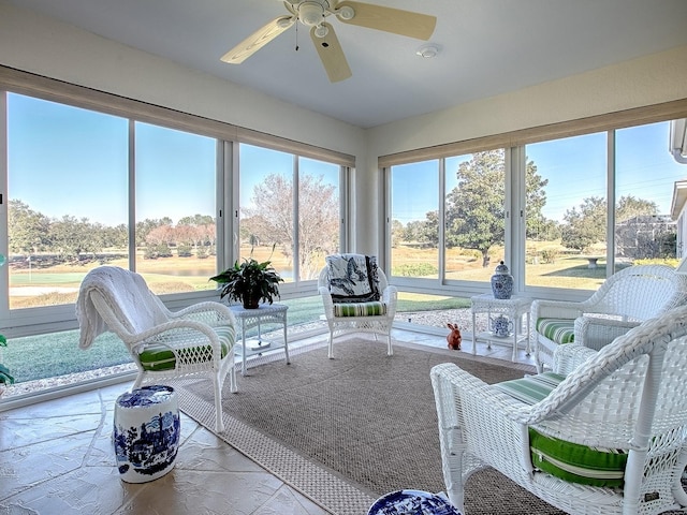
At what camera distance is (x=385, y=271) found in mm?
5004

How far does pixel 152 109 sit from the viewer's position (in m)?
3.08

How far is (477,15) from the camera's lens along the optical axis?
8.14 ft

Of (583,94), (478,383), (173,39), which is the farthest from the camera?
(583,94)

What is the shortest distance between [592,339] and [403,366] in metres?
1.48

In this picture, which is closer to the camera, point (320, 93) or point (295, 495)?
point (295, 495)

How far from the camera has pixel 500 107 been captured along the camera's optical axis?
3.88 meters

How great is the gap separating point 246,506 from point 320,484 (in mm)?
329

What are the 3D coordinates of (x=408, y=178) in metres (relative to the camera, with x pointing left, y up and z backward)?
(-0.82, 1.00, -4.80)

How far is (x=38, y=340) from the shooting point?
276cm

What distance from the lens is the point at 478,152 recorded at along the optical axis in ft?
13.6

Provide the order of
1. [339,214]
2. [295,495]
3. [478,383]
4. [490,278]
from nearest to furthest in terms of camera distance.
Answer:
[478,383] < [295,495] < [490,278] < [339,214]

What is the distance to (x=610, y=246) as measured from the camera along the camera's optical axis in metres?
3.39

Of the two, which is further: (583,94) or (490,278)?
(490,278)

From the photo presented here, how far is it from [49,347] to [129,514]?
1909 millimetres

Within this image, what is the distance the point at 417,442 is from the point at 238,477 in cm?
93

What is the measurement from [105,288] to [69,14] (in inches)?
75.1

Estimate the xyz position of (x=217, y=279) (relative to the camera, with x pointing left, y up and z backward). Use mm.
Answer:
(1039, -181, -3129)

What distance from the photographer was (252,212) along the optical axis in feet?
12.9

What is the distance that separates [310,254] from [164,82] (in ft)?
7.40

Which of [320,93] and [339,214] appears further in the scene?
[339,214]

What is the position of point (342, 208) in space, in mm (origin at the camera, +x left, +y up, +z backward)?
(7, 638, -4957)

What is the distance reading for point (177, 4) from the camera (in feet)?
7.75
